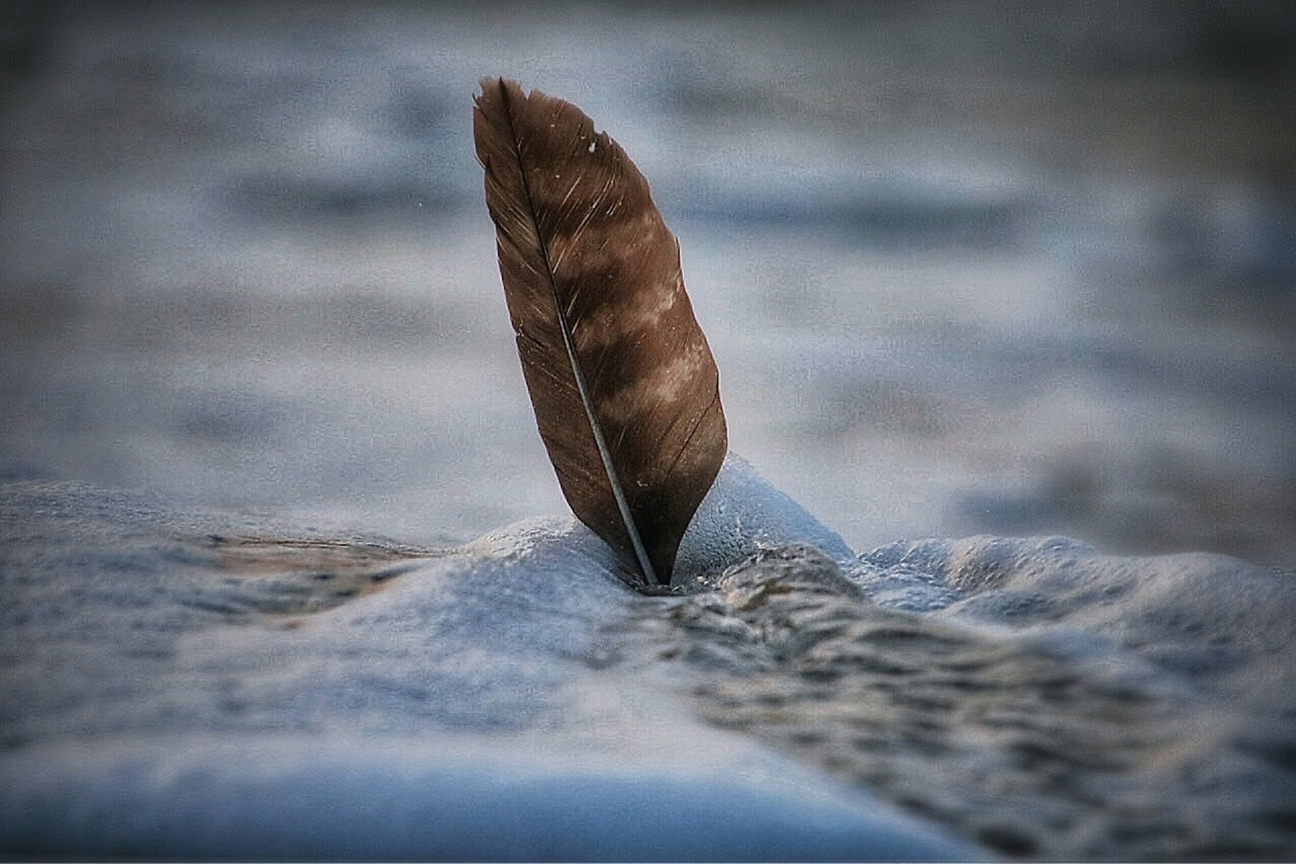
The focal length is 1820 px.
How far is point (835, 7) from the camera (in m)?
0.599
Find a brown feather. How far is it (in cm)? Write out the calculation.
Pixel: (601, 324)
Endpoints: (512, 83), (668, 581)
Apparent size = sqrt((668 - 512)**2 + (581 - 83)**2) = 522 px
Actual size ~ 13.0 cm
Depth = focal length * actual size / apparent size = 1820 * 13.0 / 522 = 45.3 cm
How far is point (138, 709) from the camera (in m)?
0.366
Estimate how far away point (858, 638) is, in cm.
40.6
